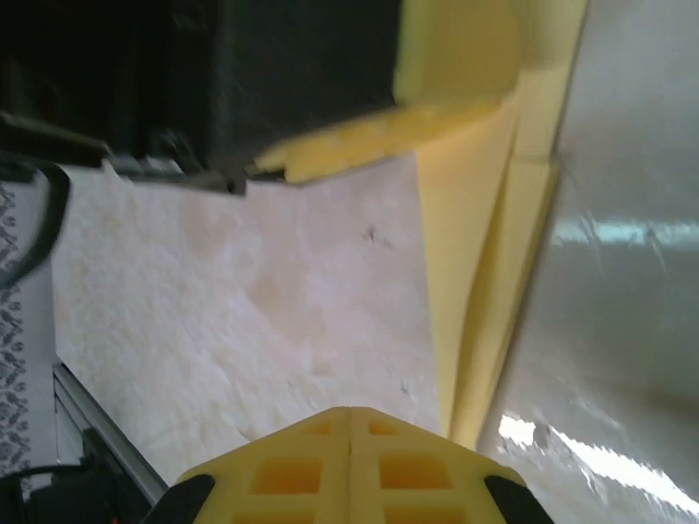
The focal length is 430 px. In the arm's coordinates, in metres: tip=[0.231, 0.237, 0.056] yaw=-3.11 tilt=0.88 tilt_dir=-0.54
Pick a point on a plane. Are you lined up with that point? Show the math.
Plane: pixel (481, 284)
Spot straight below the gripper: (472, 380)
Offset right in the picture ~ 0.004 m
Offset up in the picture ~ 0.029 m
Picture right, in the arm's axes = (cos(yaw), sin(yaw)) = (cos(-3.11), sin(-3.11)) = (-1.000, -0.032)
Picture up, in the arm's axes = (-sin(yaw), cos(yaw)) = (0.032, -1.000)
Move = offset right * picture right + offset up * picture up = 0.004 * (-1.000, -0.032) + 0.029 * (0.032, -1.000) = (-0.003, -0.029) m
New position = tip + move = (0.231, 0.237) + (-0.003, -0.029) = (0.228, 0.208) m
Distance to move = sqrt((-0.003)**2 + (-0.029)**2) = 0.029 m
Lined up (within 0.02 m)? 0.029 >= 0.02, so no
